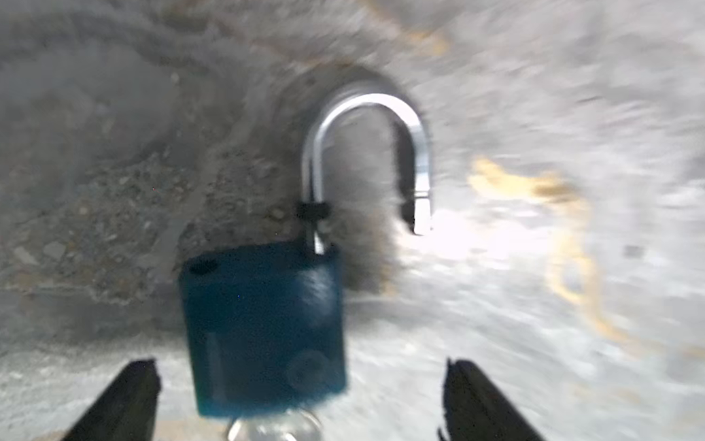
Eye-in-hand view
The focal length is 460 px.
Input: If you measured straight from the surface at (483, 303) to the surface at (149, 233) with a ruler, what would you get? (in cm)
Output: 8.8 cm.
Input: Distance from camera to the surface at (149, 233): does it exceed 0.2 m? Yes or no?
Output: No.
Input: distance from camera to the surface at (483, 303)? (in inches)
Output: 5.2 in.
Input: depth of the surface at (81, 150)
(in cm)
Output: 9.8 cm.
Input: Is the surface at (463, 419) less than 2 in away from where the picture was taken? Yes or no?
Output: No.
